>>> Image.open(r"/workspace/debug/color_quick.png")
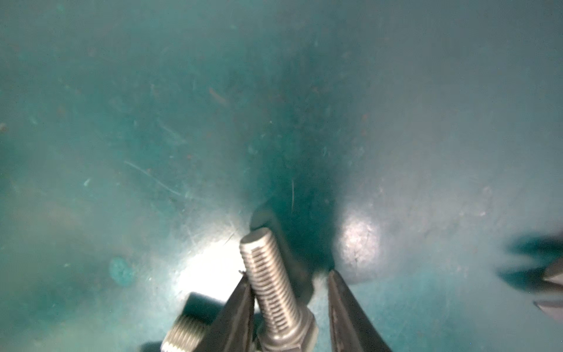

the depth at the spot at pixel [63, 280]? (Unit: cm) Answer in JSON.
{"estimate_cm": 10.1}
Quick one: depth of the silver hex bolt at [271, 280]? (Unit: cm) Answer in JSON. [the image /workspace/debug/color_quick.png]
{"estimate_cm": 8.1}
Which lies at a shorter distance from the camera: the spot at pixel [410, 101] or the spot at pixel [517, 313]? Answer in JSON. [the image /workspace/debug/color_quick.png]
{"estimate": "spot at pixel [410, 101]"}
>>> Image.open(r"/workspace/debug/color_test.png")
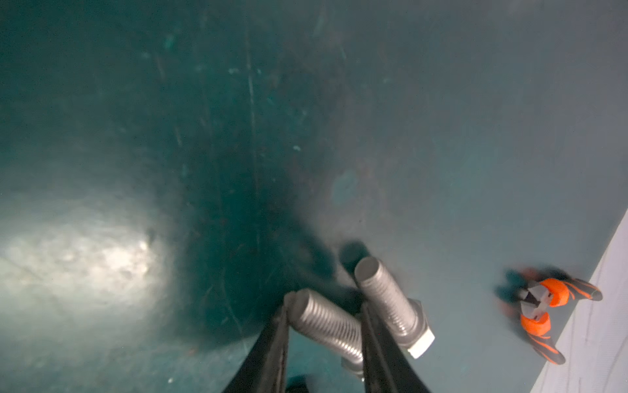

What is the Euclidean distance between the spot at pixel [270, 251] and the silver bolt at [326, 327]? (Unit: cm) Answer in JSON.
{"estimate_cm": 3.6}
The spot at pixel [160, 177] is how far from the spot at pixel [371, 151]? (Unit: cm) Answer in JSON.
{"estimate_cm": 7.7}
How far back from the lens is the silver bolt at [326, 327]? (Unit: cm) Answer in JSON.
{"estimate_cm": 8.8}
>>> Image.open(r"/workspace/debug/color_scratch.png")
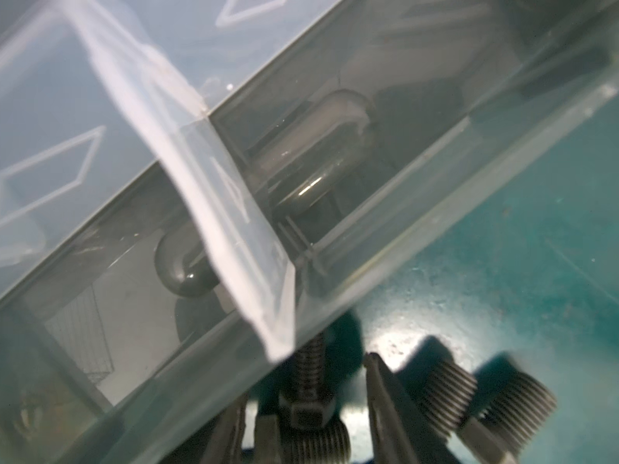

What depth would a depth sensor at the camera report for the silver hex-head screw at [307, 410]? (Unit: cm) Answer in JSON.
{"estimate_cm": 9.4}
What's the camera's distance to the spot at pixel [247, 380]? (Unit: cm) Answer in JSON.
{"estimate_cm": 7.4}
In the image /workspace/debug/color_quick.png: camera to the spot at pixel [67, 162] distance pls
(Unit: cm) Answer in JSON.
{"estimate_cm": 8.7}
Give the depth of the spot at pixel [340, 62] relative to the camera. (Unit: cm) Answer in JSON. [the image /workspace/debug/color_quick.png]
{"estimate_cm": 7.8}
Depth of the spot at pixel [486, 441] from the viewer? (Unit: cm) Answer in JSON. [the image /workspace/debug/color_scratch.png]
{"estimate_cm": 9.0}
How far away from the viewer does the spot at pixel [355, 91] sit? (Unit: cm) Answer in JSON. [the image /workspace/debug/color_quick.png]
{"estimate_cm": 8.0}
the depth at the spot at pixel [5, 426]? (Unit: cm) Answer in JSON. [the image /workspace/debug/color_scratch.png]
{"estimate_cm": 10.0}
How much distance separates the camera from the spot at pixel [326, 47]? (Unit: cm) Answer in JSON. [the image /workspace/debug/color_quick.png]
{"estimate_cm": 7.7}
